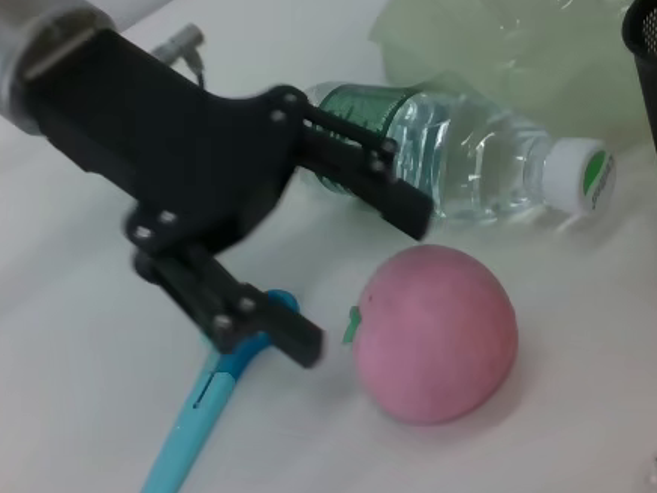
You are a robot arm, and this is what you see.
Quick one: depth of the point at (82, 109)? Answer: About 0.340 meters
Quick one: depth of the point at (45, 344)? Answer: About 0.507 meters
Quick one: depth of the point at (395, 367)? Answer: About 0.331 meters
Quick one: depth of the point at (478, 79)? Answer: About 0.523 meters
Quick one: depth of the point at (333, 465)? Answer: About 0.359 meters
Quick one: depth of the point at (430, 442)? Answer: About 0.348 meters
